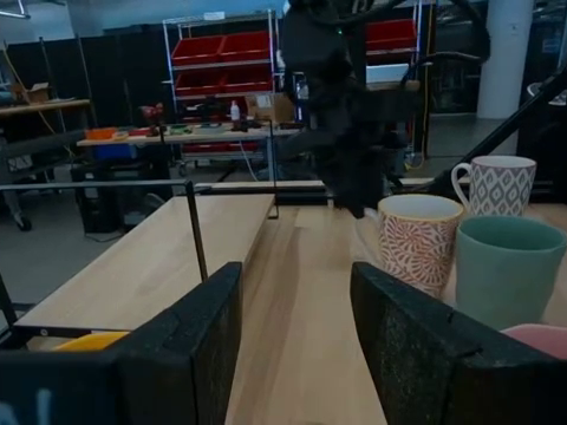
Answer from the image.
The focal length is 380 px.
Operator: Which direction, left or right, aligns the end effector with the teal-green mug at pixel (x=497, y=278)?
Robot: Confirmed: right.
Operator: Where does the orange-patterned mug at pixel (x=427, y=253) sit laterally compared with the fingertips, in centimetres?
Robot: It's 15.0 cm to the right.
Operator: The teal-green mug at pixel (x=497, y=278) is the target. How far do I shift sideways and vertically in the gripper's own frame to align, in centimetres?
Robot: Move 19.0 cm to the right and 10.9 cm down.
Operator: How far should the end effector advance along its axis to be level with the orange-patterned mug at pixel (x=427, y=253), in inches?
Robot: I'd say 10.1 in.
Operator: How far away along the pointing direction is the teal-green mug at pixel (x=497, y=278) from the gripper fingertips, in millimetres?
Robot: Roughly 199 mm.
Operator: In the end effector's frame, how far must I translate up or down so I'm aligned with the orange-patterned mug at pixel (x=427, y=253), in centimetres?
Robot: The gripper should go 11.2 cm down.
